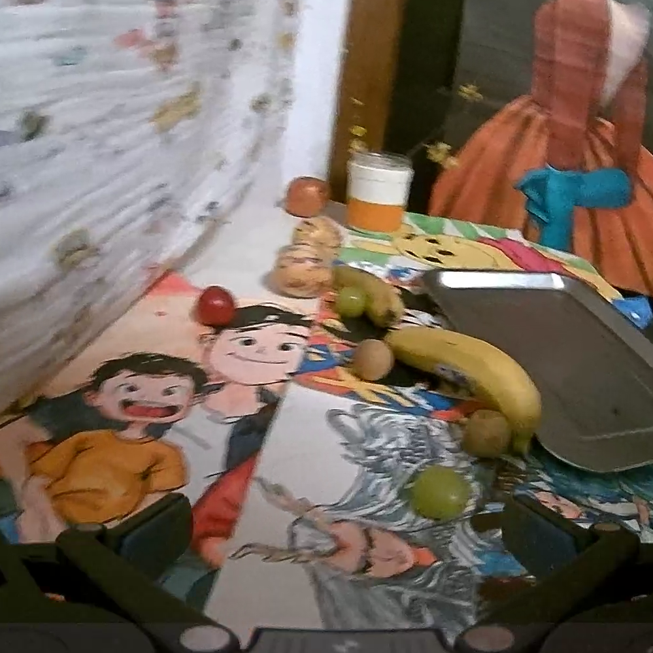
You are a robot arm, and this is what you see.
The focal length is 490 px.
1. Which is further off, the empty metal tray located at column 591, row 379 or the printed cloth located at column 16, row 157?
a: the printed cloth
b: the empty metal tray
b
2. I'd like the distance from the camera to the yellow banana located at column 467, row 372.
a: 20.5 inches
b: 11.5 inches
b
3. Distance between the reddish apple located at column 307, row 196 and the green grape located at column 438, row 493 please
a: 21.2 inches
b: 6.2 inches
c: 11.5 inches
a
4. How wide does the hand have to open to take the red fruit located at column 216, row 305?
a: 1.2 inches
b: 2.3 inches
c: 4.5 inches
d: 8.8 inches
a
